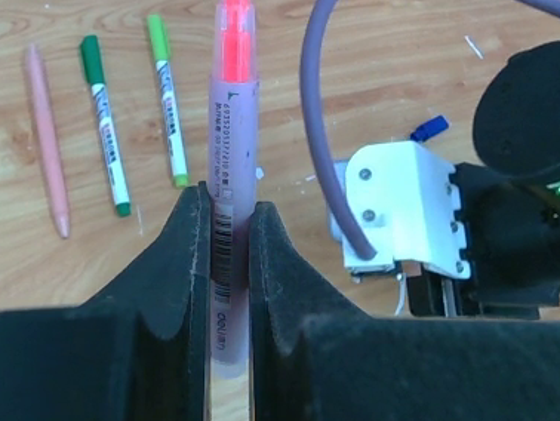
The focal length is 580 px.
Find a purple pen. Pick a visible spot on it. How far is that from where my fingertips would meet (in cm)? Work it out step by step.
Where the fingertips would meet: at (232, 207), depth ≈ 14.9 cm
Purple pen: at (234, 82), depth ≈ 12.1 cm
Ahead = object depth − fingertip depth = 12.1 − 14.9 = -2.8 cm
Right of the fingertips ≈ 0.1 cm
Down from the fingertips ≈ -3.0 cm
Total distance = √(ahead² + right² + down²) = √((-2.8)² + 0.1² + (-3.0)²) = 4.1 cm
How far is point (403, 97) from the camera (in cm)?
49.3
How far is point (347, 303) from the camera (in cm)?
8.3
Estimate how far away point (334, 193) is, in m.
0.237
